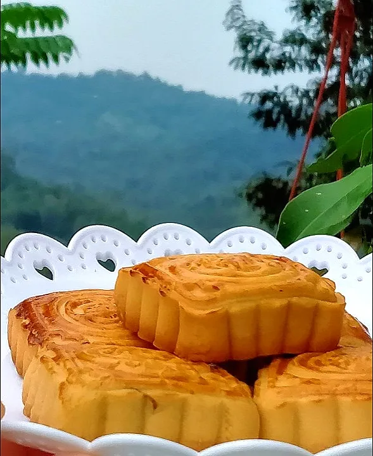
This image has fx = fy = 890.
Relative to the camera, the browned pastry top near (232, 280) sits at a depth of 26.4 cm.
